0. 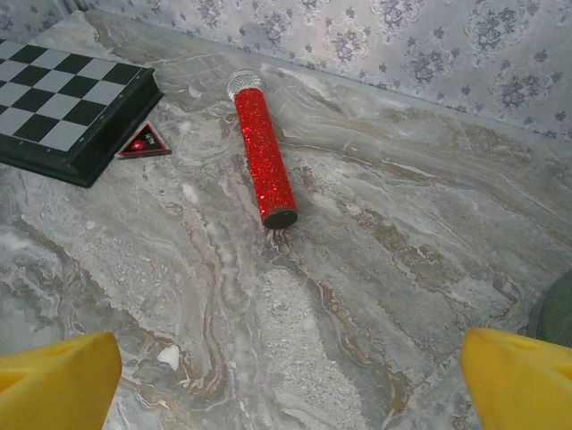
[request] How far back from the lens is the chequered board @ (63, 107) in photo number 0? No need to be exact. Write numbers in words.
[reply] forty-three centimetres
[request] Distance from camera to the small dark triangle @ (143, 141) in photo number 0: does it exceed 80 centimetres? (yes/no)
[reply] no
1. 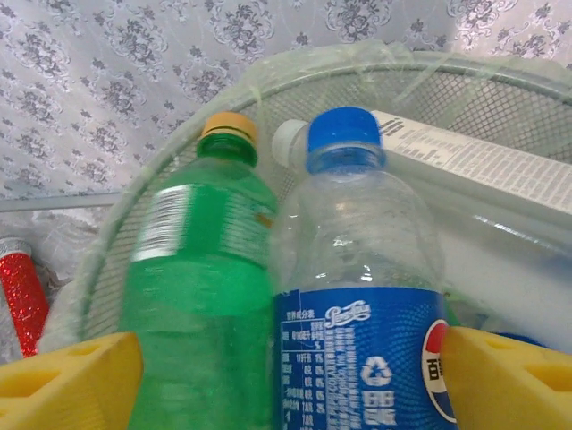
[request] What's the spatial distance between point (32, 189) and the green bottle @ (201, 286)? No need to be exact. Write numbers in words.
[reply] sixty-three centimetres
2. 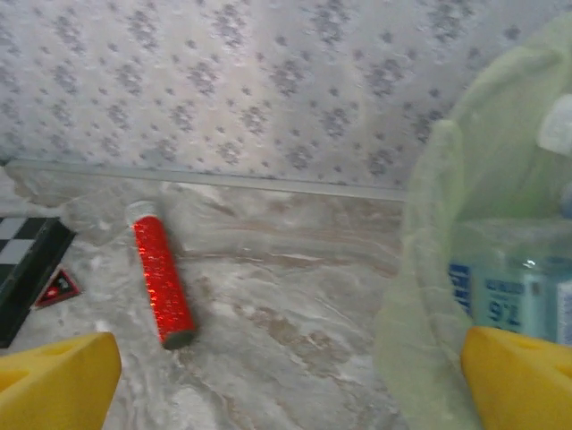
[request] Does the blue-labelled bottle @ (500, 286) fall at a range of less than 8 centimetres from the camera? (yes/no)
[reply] no
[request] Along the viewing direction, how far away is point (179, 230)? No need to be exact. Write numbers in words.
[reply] fifty-two centimetres
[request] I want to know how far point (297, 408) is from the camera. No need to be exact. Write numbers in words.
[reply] thirty-five centimetres
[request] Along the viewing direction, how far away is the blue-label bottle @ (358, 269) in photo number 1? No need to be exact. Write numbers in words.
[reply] eleven centimetres
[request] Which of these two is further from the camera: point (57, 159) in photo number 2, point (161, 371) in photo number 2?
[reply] point (57, 159) in photo number 2
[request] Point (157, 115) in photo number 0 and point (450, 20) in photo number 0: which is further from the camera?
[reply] point (157, 115) in photo number 0
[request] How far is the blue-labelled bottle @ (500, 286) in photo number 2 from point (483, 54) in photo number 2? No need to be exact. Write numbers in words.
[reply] twenty-eight centimetres
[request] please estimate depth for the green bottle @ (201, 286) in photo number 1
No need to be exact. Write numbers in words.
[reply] eleven centimetres
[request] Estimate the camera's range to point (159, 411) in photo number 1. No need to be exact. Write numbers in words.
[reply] ten centimetres
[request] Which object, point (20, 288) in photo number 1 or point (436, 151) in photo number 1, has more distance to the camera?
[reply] point (20, 288) in photo number 1
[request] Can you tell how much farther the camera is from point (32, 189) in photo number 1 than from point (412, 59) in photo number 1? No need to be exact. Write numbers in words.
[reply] thirty-nine centimetres
